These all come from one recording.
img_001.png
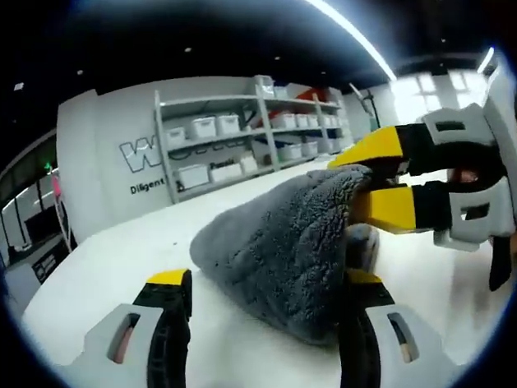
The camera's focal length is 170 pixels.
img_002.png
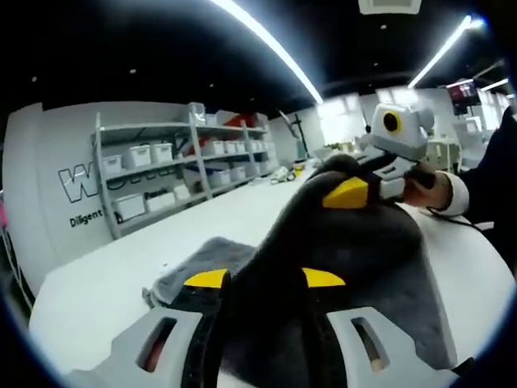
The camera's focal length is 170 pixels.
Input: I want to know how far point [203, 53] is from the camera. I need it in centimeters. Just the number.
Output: 192
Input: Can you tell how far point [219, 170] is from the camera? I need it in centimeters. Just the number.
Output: 374
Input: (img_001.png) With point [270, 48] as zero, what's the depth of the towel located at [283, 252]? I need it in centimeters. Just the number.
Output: -215
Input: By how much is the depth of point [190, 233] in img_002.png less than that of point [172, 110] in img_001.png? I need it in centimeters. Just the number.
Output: 137
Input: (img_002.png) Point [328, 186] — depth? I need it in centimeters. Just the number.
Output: 15
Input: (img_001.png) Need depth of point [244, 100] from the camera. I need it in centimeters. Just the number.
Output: 238
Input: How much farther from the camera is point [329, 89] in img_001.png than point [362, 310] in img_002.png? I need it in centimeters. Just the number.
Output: 414
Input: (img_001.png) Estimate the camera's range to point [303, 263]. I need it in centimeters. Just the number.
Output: 8
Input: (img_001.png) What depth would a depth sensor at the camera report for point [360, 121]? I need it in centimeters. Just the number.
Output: 457
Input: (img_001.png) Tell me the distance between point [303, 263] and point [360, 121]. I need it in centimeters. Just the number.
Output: 602
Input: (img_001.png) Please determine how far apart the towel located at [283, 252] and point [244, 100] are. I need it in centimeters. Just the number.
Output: 271
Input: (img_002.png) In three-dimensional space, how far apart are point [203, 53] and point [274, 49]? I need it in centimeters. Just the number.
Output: 108
